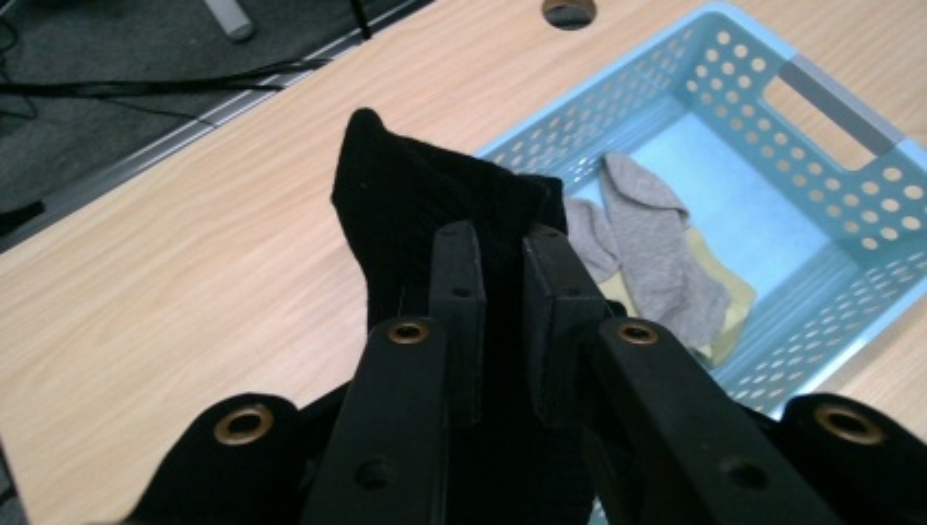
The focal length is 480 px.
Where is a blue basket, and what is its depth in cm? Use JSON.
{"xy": [812, 224], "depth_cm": 34.6}
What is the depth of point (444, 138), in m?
0.386
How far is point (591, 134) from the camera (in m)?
0.356
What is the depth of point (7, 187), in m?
1.127
